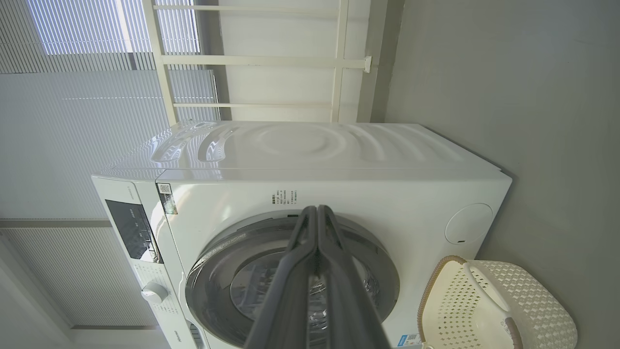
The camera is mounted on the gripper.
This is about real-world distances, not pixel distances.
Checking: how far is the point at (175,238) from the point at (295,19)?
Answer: ~1005 mm
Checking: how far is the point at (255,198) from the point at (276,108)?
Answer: ~880 mm
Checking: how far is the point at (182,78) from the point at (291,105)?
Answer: ~513 mm
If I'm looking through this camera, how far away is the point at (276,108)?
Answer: 1190 mm.
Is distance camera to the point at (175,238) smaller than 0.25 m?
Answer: no
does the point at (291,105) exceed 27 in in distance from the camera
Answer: yes
